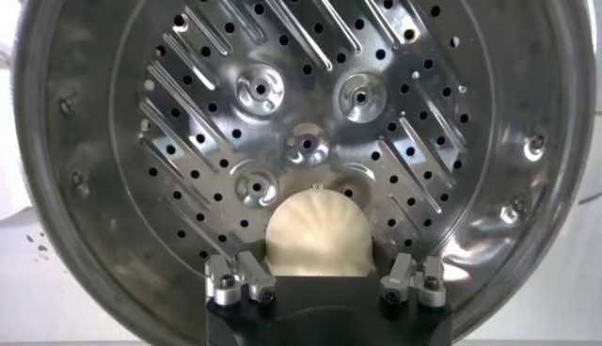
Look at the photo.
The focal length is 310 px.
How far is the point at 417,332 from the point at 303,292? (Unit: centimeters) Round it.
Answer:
It's about 5 cm.
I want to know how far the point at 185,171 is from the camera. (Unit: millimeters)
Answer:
It's 233 mm away.
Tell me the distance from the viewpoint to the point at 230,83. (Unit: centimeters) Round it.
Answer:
Looks like 21 cm.
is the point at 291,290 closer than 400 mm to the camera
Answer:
Yes
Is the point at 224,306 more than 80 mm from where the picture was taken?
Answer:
Yes
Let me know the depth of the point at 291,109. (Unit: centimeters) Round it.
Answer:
That's 22 cm.
